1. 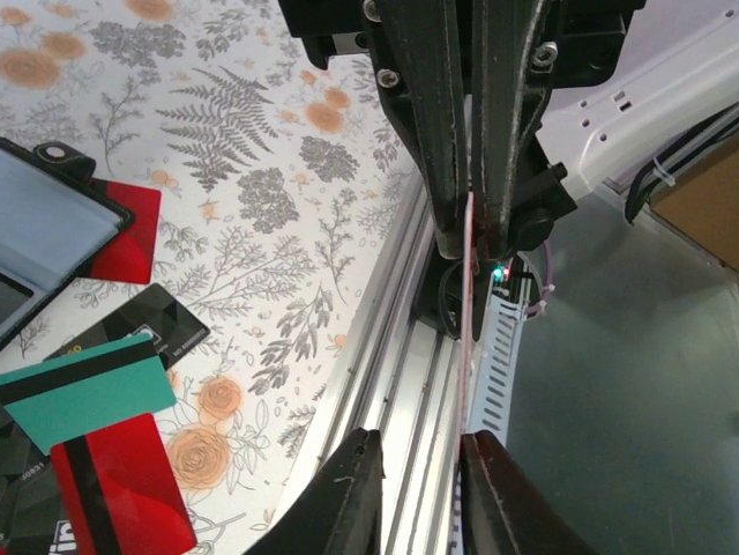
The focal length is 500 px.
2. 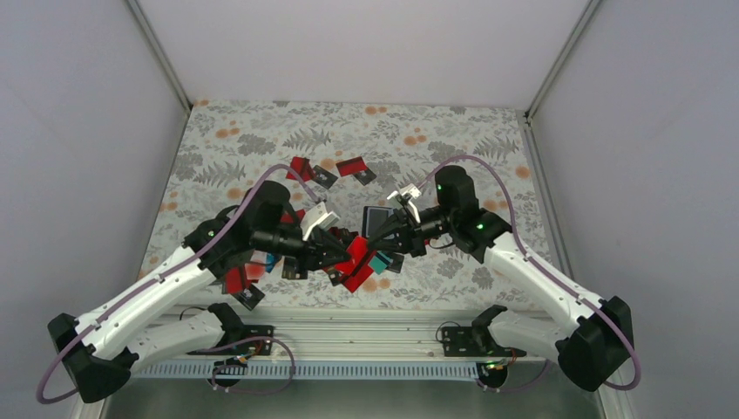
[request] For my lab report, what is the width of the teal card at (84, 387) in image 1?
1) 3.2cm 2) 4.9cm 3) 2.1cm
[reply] 2) 4.9cm
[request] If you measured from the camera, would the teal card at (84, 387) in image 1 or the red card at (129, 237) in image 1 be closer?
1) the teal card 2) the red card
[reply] 1) the teal card
